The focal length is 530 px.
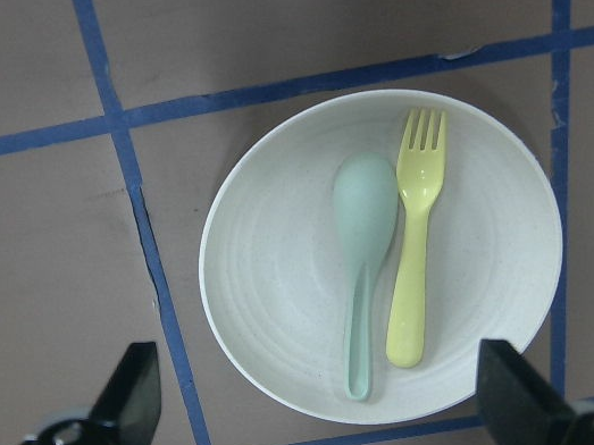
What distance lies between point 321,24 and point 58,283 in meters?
0.21

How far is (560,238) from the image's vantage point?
288 mm

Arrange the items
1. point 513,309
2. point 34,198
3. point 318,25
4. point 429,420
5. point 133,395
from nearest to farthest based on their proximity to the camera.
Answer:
point 133,395
point 318,25
point 34,198
point 513,309
point 429,420

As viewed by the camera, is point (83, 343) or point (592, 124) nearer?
point (592, 124)

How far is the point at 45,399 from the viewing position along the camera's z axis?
0.34 meters

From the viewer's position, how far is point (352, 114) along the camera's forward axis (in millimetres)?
279

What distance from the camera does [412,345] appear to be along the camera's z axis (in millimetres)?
320

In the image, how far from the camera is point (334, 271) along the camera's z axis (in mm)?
320

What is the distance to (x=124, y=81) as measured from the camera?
276mm

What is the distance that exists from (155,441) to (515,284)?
0.25 metres

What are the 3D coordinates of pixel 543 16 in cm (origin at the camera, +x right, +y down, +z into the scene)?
(12.6, -10.6, 27.6)

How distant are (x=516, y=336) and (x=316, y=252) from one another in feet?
0.41

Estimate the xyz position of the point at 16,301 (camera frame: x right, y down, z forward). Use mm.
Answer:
(-169, 48, 315)

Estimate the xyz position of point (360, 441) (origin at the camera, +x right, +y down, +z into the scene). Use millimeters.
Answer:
(44, 150, 366)

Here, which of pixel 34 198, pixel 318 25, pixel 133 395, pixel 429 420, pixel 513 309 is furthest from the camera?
pixel 429 420

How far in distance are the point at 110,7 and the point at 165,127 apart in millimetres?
65

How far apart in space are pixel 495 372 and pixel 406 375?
0.21 m

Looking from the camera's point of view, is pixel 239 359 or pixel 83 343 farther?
pixel 83 343

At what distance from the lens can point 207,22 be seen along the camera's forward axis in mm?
268

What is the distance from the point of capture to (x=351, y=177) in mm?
290

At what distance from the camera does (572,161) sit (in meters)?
0.30

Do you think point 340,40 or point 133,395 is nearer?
point 133,395

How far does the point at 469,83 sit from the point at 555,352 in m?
0.19
